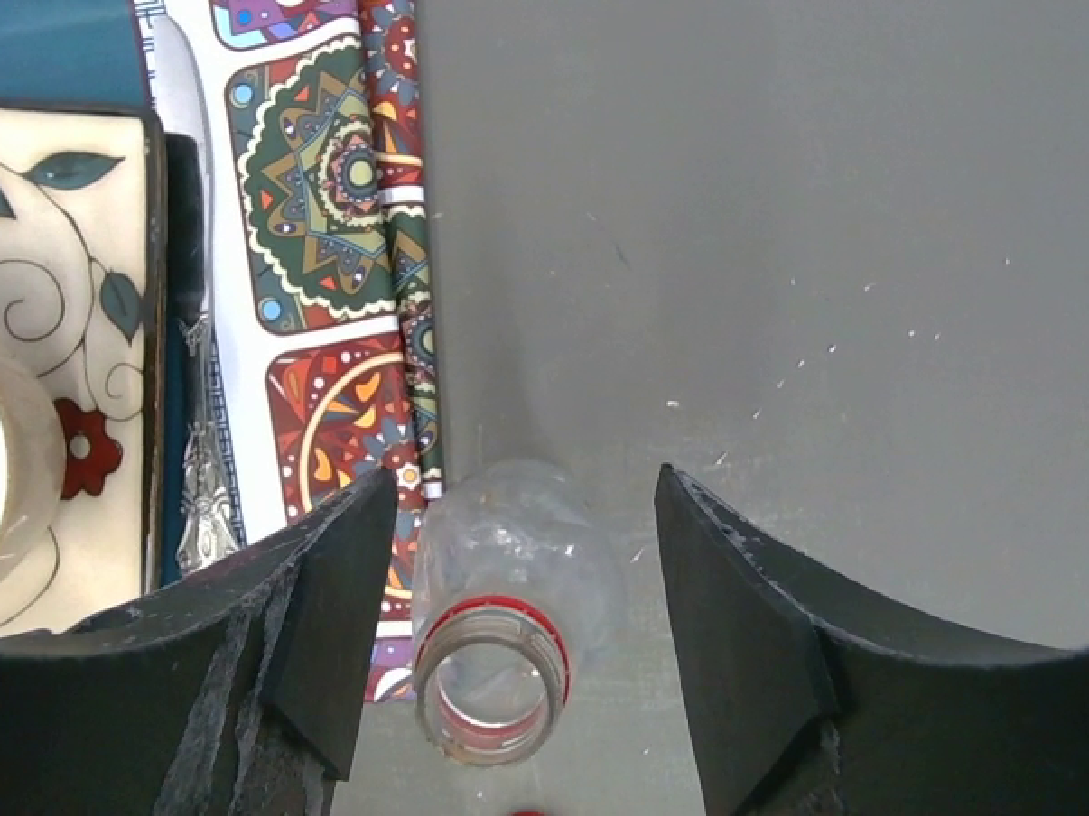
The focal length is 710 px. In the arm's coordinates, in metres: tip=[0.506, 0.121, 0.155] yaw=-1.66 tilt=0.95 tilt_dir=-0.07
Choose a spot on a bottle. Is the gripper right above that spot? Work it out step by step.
Bottle: at (517, 598)
Going straight down, the gripper lands at: (536, 464)
Offset right in the picture ~ -0.001 m
Offset up in the picture ~ -0.022 m
Picture right, in the arm's axes = (cos(yaw), sin(yaw)) = (cos(-1.66), sin(-1.66)) = (-0.089, -0.996)
Picture up, in the arm's axes = (-sin(yaw), cos(yaw)) = (0.996, -0.089)
Move = offset right * picture right + offset up * picture up = -0.001 * (-0.089, -0.996) + (-0.022) * (0.996, -0.089) = (-0.022, 0.003) m
New position = tip + move = (0.506, 0.121) + (-0.022, 0.003) = (0.484, 0.124) m
Distance to move = sqrt((-0.022)**2 + 0.003**2) = 0.022 m
Lined up (within 0.02 m)? 0.022 >= 0.02, so no
